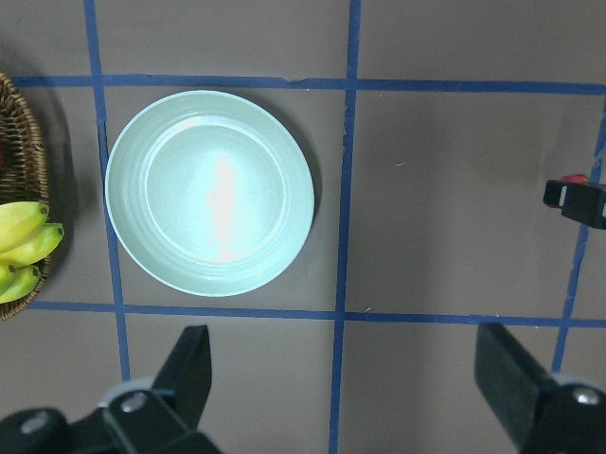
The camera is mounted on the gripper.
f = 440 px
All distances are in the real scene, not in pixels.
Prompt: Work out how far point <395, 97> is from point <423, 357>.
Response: Just about 10.9 inches.

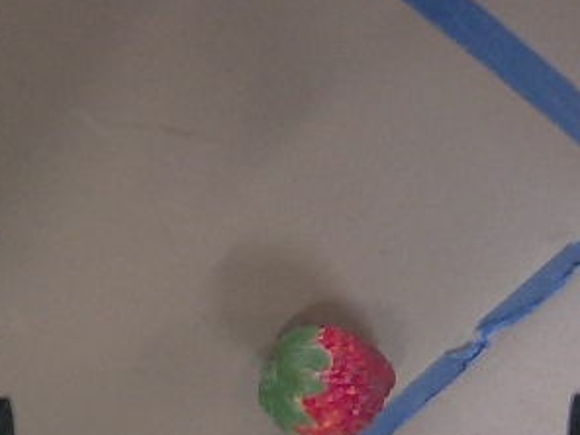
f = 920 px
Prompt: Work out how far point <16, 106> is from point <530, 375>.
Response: Just about 6.6 inches.

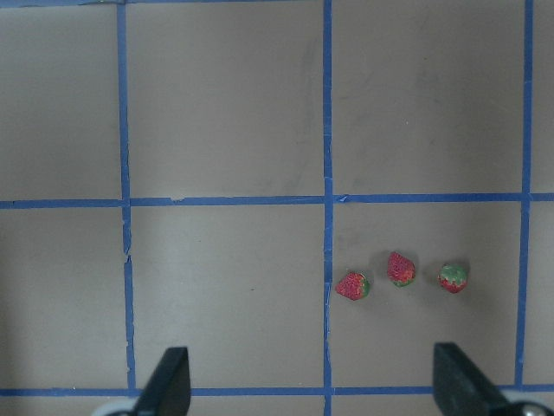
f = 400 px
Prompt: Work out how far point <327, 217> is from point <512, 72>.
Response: Just about 10.8 inches.

